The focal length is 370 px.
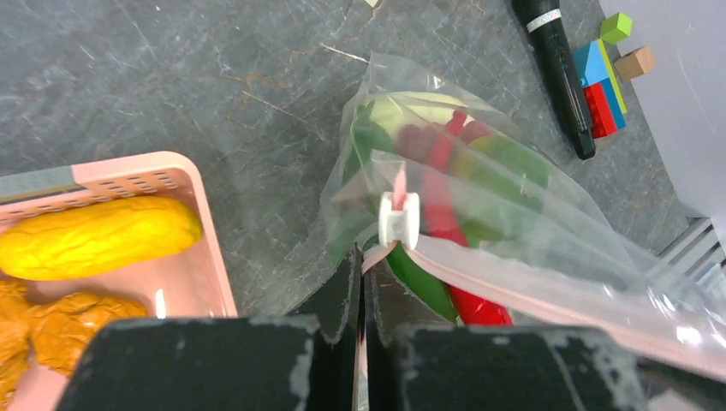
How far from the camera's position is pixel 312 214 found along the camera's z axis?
0.339m

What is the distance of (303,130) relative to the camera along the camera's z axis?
0.341 metres

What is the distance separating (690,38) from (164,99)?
0.610 m

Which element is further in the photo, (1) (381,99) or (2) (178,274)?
(1) (381,99)

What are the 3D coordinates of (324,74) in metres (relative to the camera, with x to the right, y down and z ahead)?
(-0.043, -0.126, 0.352)

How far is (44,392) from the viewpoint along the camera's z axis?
0.854ft

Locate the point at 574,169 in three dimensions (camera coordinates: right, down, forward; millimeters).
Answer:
(257, -46, 459)

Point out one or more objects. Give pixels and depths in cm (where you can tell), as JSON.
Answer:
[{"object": "zipper", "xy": [514, 293]}, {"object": "zip-top bag", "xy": [565, 227]}, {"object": "pink basket", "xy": [212, 257], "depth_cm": 23.1}, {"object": "red chili", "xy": [441, 184]}]

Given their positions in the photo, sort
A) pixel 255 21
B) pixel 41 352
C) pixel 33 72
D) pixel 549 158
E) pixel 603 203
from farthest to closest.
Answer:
pixel 603 203
pixel 549 158
pixel 255 21
pixel 33 72
pixel 41 352

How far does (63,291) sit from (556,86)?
0.516 m

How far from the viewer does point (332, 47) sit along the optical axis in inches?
14.02

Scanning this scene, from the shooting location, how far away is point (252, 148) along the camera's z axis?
324 millimetres

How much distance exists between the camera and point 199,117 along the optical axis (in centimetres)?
31.0

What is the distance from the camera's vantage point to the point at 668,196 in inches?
20.50

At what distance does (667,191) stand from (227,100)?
0.588 meters

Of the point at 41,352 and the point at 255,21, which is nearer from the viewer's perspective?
the point at 41,352

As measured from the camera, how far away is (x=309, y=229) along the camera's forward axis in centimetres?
33.8

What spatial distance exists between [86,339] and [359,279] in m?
0.253
